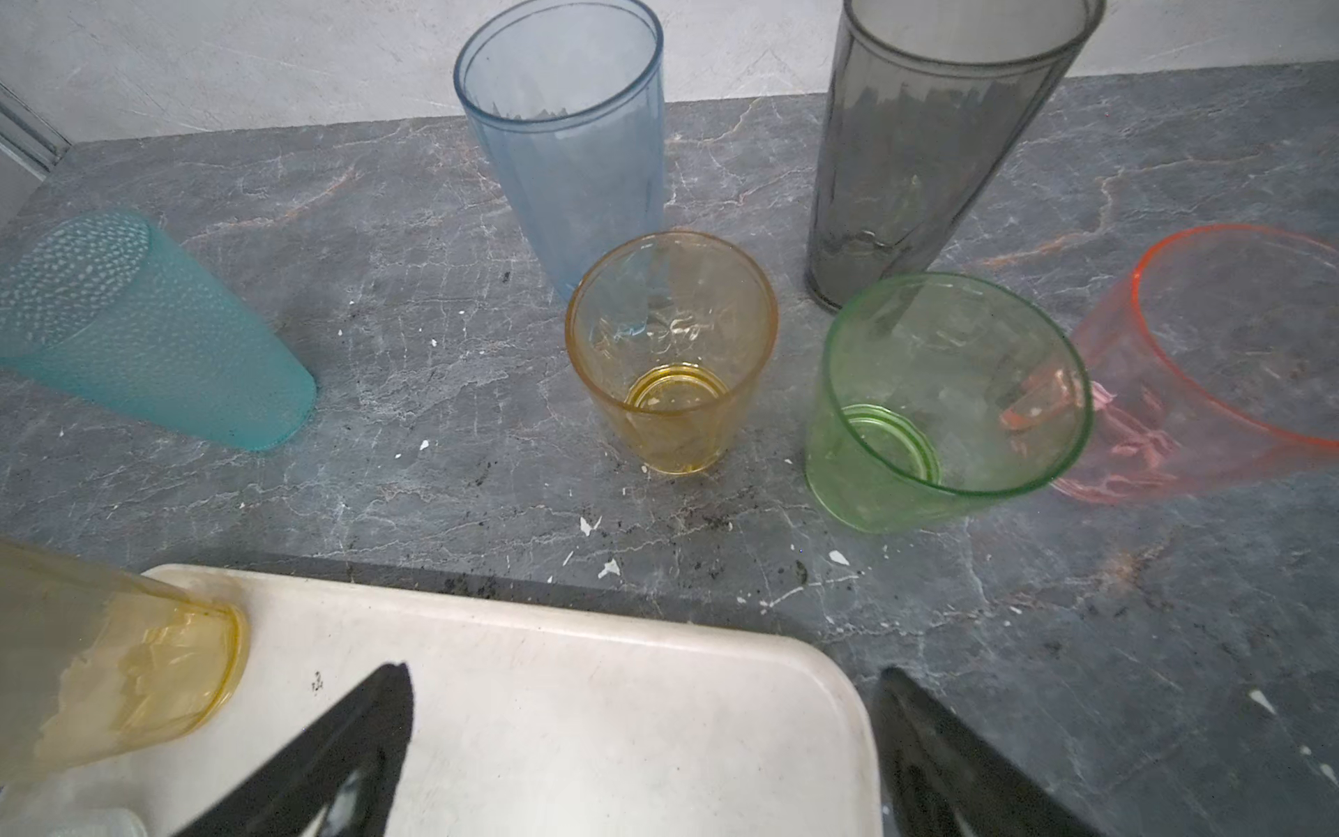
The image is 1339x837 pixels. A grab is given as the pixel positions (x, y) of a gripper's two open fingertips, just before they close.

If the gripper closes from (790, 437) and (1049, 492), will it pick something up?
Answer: Yes

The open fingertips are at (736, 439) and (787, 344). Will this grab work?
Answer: No

